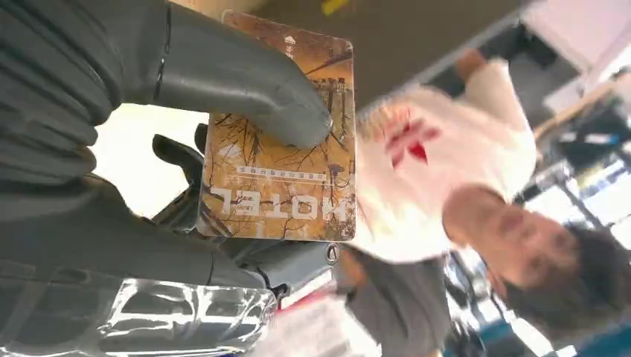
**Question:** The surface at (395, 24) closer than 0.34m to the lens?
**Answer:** yes

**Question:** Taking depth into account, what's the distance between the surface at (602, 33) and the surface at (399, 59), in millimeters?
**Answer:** 340

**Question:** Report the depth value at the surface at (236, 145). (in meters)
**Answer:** 0.112

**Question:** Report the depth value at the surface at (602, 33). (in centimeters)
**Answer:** 38.1

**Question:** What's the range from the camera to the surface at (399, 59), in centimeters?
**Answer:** 22.0

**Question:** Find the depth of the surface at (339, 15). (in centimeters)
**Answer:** 27.8

